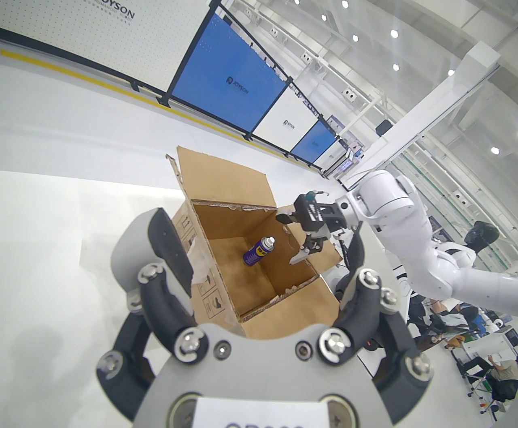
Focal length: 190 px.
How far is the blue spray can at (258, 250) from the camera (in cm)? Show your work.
Real size ≈ 11.6 cm
Endpoints: (244, 262), (274, 238)
Apparent size = √((274 - 244)² + (262 - 238)²) = 38 px
Depth = focal length · real size / apparent size = 190 · 11.6 / 38 = 58.0 cm
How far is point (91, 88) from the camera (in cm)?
148.4
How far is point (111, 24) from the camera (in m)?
1.419
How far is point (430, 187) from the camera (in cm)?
694.4
